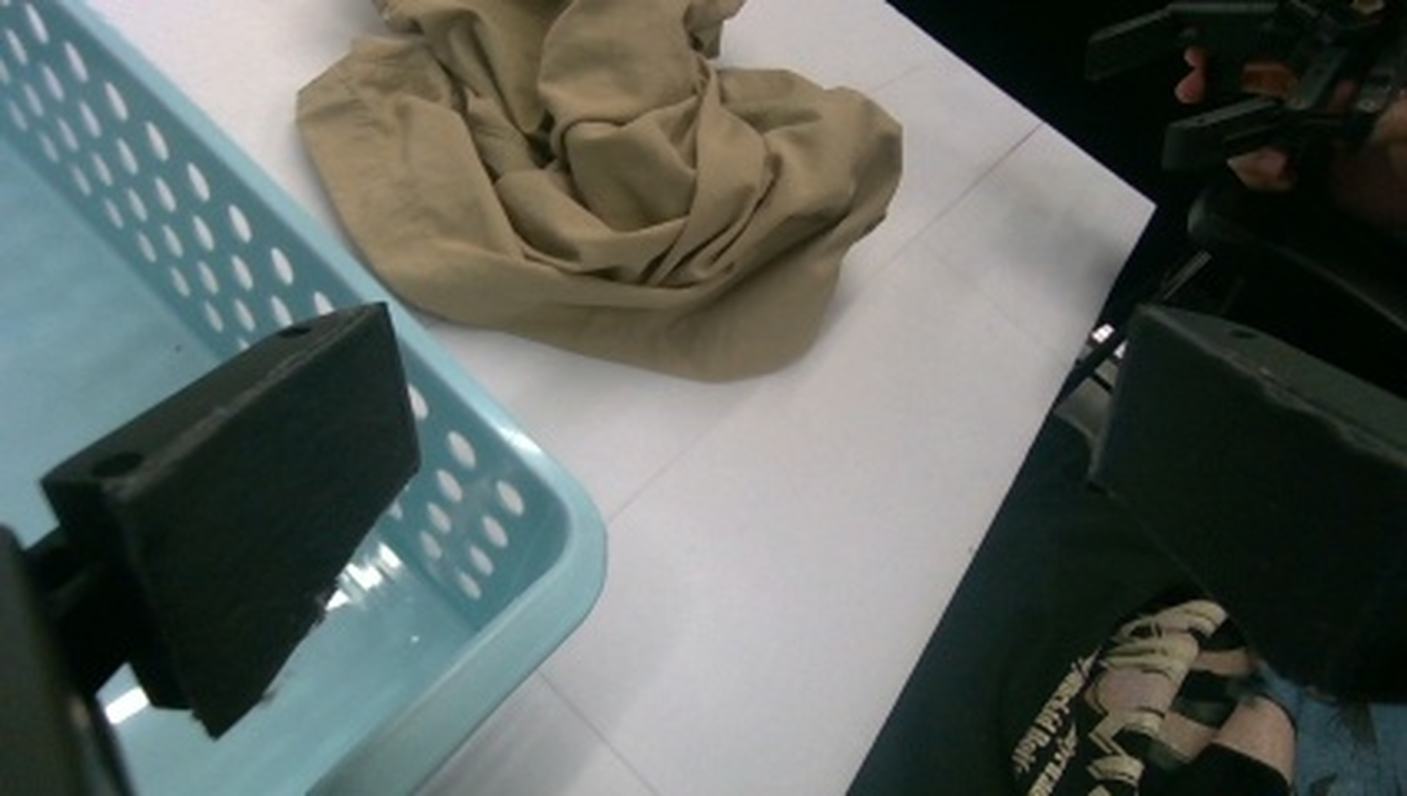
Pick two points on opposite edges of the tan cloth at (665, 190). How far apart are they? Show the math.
Real size ≈ 20.1 cm
Edges: (330, 190), (890, 190)
Size in the image = 890 − 330 = 560 px
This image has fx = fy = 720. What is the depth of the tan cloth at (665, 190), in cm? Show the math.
Depth = focal length × real size ÷ size in the image = 720 × 20.1 ÷ 560 = 25.8 cm
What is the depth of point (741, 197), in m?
0.24
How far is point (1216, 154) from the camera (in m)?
0.33
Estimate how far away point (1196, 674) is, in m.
0.26
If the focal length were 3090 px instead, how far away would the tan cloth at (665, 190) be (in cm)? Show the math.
Depth = focal length × real size ÷ size in the image = 3090 × 20.1 ÷ 560 = 110.9 cm
